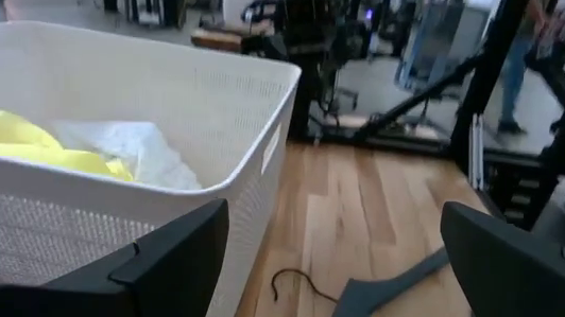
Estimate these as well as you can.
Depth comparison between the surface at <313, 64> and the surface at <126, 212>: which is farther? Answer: The surface at <313, 64>
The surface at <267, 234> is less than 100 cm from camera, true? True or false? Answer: True
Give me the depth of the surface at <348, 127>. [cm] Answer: Approximately 77.5 cm
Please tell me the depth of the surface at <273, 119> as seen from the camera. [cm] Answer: Approximately 26.3 cm
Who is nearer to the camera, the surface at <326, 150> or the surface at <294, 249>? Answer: The surface at <294, 249>
